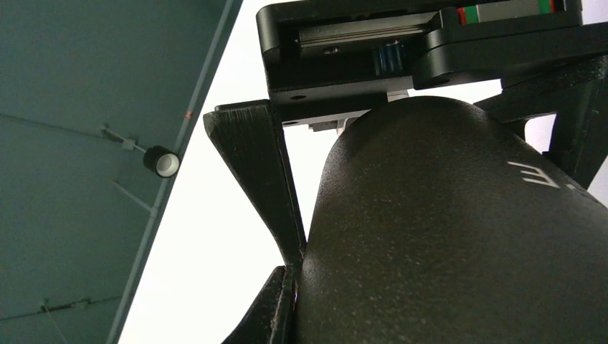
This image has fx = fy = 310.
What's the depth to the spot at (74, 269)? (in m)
2.749m

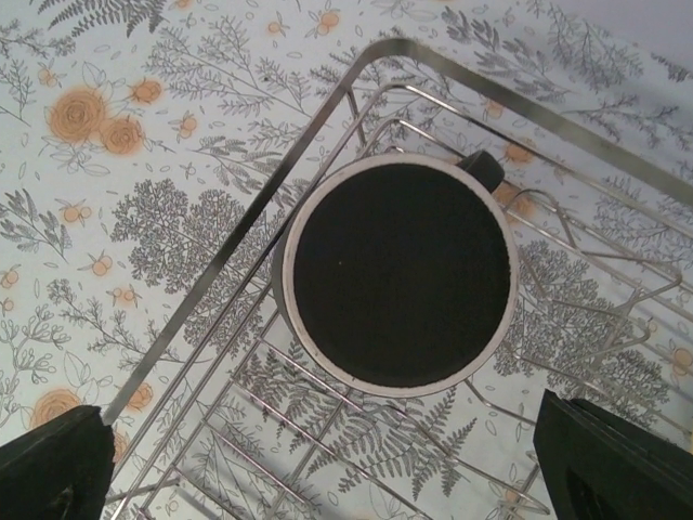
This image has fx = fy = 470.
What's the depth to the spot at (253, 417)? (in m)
0.295m

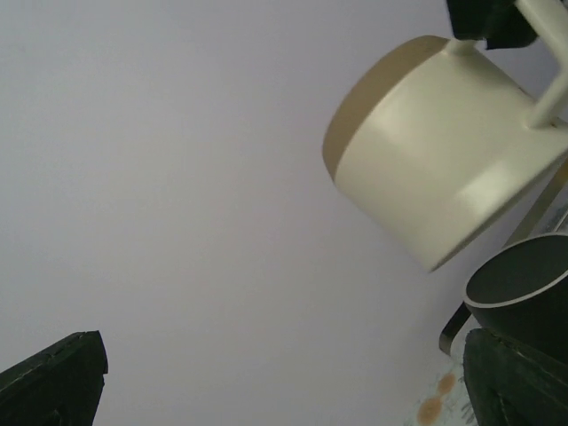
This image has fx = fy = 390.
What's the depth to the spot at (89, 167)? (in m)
0.500m

